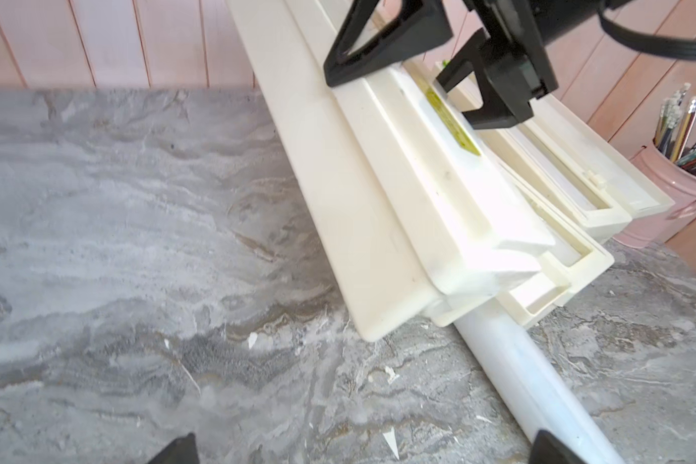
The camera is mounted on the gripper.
Aligning the TCP with the yellow-green label at pixel (436,102) requires a shift to the right.
For pointing at the yellow-green label at pixel (436,102), the required shift in the wrist image is up.
